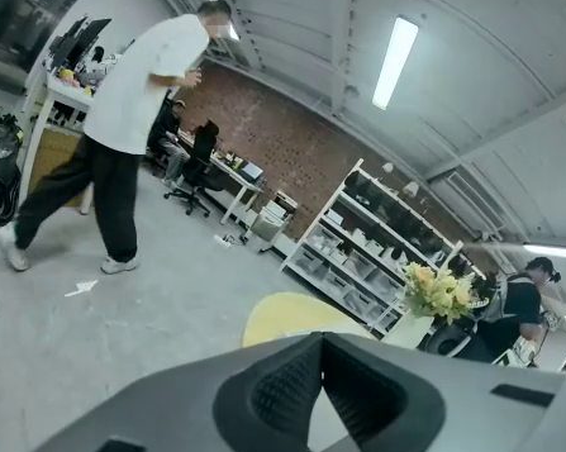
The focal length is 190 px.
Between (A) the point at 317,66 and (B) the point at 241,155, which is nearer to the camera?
(A) the point at 317,66

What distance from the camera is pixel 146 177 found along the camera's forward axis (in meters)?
2.56

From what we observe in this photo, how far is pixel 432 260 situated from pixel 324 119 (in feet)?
9.99

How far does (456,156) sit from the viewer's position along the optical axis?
1699 millimetres

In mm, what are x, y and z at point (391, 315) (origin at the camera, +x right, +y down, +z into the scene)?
(1561, 1325, 2314)

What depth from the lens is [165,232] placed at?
1757mm

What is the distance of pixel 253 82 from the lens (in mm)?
3630

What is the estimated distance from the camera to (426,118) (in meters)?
1.89

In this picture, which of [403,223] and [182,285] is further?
[403,223]

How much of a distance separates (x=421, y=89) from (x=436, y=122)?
1.645 ft

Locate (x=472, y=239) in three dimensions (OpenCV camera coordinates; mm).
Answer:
(3353, 200, 2387)

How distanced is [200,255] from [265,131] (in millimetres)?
2706

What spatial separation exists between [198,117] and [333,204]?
137.99 inches

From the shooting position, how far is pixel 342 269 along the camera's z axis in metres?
2.53

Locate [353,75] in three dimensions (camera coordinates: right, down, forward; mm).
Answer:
(911, -2175, 2215)

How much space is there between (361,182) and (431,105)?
1.35m

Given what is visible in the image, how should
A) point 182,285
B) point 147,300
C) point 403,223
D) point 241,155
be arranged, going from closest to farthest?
point 147,300
point 182,285
point 403,223
point 241,155

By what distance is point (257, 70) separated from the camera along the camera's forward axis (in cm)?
361.8

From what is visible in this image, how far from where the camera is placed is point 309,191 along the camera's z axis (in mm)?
3274

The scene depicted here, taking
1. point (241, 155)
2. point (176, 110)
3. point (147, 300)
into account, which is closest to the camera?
point (147, 300)

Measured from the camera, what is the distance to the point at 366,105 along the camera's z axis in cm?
262.3

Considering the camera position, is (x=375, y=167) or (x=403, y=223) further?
(x=375, y=167)

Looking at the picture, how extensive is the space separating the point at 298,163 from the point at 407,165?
1924 mm
